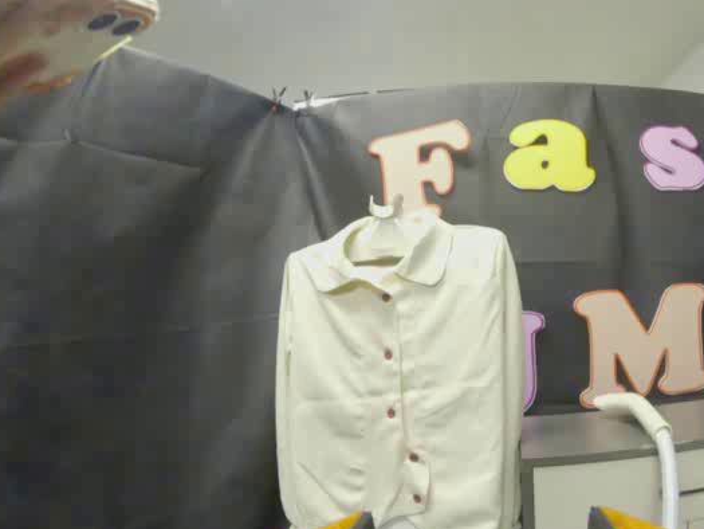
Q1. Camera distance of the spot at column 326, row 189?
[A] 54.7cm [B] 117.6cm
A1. B

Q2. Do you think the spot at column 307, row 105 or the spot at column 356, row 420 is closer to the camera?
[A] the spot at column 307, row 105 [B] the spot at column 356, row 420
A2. B

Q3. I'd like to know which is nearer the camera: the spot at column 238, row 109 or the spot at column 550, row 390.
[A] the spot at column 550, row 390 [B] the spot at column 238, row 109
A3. A

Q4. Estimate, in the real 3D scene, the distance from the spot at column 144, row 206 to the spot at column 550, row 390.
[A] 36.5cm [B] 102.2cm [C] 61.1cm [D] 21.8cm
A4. B

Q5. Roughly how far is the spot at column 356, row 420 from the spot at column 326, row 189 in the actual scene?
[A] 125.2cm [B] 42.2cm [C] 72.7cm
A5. C

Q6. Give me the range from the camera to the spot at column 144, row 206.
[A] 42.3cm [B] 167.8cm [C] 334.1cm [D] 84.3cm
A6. D

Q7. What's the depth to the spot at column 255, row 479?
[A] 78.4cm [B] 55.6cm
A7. A

